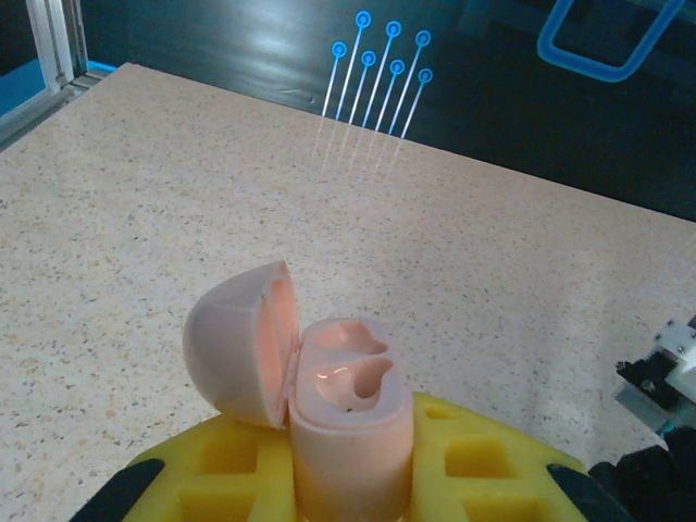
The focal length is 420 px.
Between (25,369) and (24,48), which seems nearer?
(25,369)

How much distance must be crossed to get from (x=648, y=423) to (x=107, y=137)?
1.556 ft

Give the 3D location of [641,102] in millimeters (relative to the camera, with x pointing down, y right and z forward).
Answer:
(-201, 375, 535)

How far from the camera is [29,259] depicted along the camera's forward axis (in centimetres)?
28.3

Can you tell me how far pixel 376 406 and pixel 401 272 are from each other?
315mm

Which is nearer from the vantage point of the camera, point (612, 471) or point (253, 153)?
point (612, 471)

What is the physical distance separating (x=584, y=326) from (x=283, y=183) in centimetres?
31.8

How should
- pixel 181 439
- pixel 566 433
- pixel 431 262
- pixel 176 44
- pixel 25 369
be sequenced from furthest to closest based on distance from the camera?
pixel 176 44 > pixel 431 262 > pixel 566 433 > pixel 25 369 > pixel 181 439

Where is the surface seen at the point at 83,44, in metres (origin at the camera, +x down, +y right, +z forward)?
(-0.268, -0.328, 0.518)

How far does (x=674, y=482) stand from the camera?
0.529ft

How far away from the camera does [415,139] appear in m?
0.58

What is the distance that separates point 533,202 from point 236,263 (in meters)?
0.40

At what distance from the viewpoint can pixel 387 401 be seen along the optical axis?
65 mm

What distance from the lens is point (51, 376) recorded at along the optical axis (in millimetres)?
233

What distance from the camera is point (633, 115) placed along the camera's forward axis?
54.6 centimetres

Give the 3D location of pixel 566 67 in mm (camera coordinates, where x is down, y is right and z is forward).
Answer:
(-235, 267, 513)

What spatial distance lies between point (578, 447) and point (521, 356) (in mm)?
75

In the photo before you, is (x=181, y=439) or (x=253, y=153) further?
(x=253, y=153)

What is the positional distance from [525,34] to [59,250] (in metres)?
0.52

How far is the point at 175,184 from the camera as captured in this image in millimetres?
381

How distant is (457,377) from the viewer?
307 millimetres

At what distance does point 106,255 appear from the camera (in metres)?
0.30

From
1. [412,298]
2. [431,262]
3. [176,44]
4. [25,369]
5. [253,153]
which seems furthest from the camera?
[176,44]
